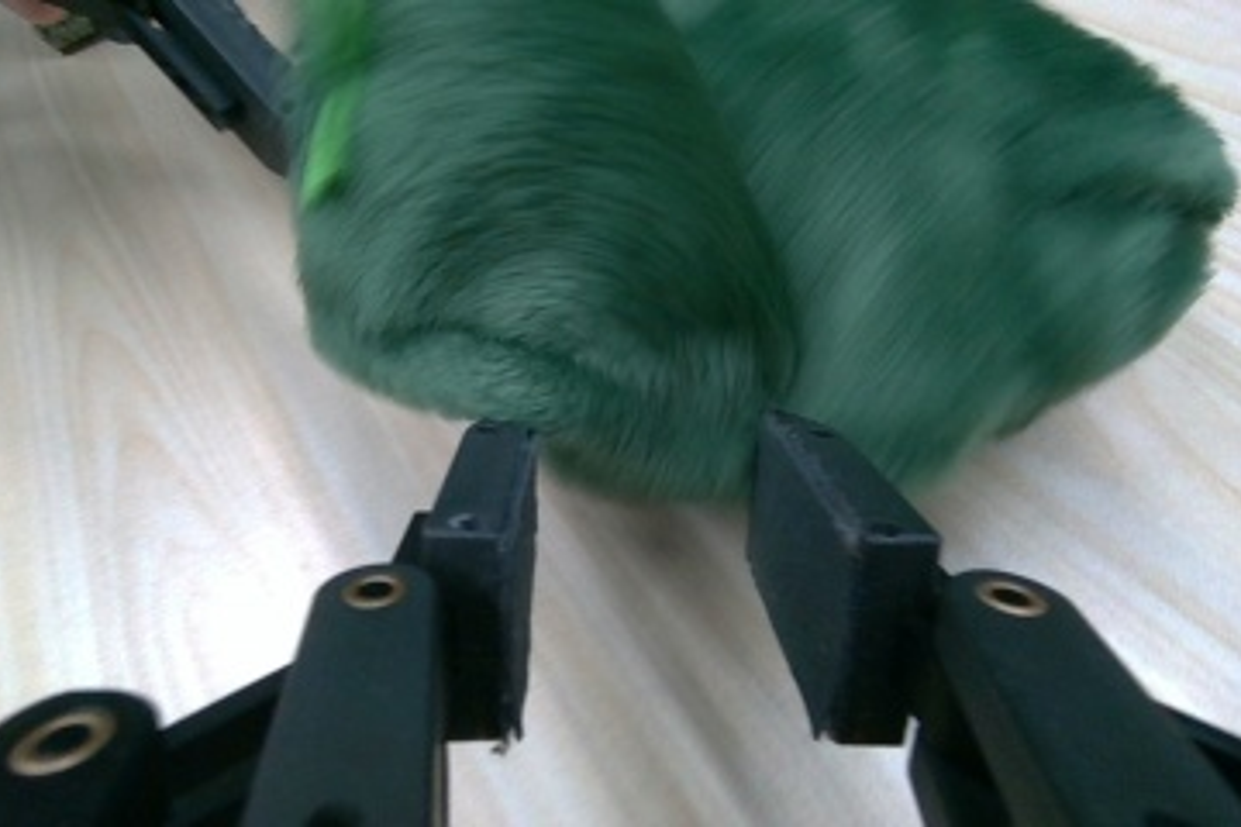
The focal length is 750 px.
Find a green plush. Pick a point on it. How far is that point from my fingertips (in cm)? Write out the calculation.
Where the fingertips would meet: at (630, 457), depth ~ 11.2 cm
Green plush: at (842, 211), depth ~ 12.6 cm
Forward = object depth - fingertip depth = 12.6 - 11.2 = 1.4 cm
Right of the fingertips ~ 3.7 cm
Down from the fingertips ~ -4.0 cm
Distance = sqrt(forward**2 + right**2 + down**2) = sqrt(1.4**2 + 3.7**2 + (-4.0)**2) = 5.6 cm
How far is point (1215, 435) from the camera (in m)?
0.147
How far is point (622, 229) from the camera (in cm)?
11.8
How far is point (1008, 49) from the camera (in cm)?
12.9
